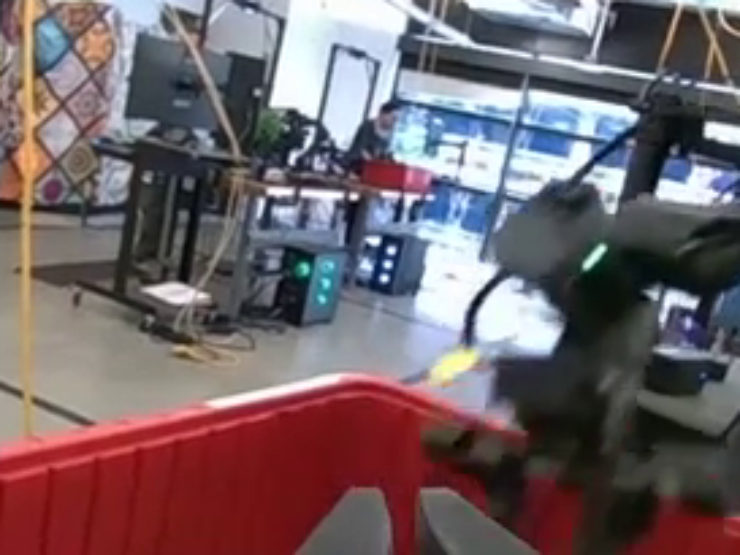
1. Give the depth of pixel <315, 540> relative to the camera. (in centimetres) Round it. Spell it out.
Eight centimetres.
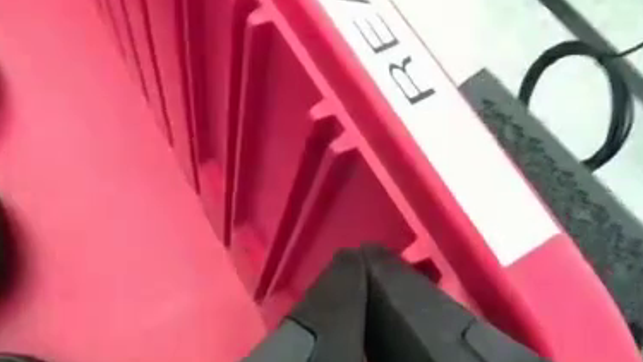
2. Give the depth of pixel <612, 337> relative to the camera. (in centimetres) Round it. Spell it out.
Ten centimetres.
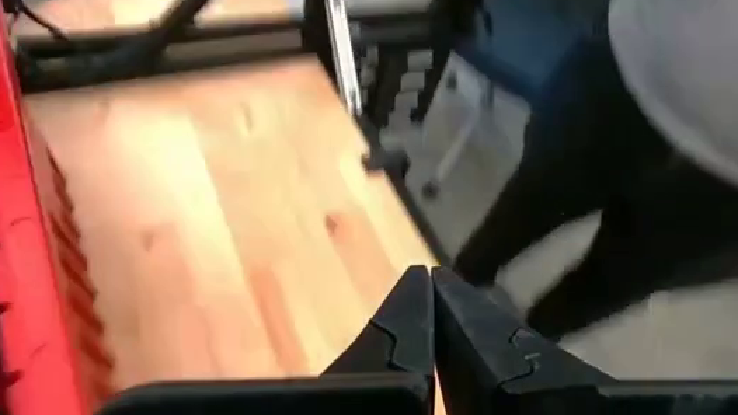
3. Give the depth of pixel <35, 281> relative to the camera. (in centimetres) Round it. Spell it out.
Twenty centimetres.
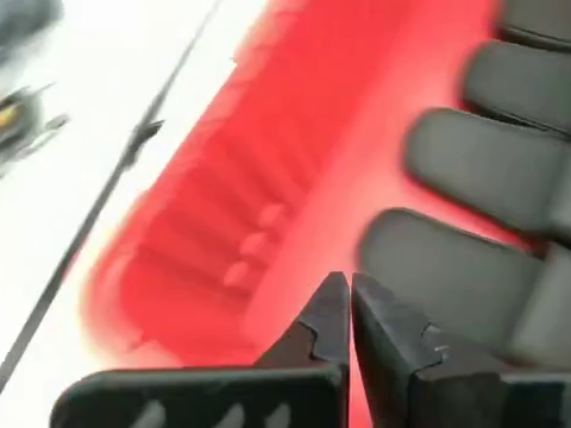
4. Give the depth of pixel <331, 265> relative to the camera. (in centimetres) Round it. Spell it out.
Thirty-seven centimetres.
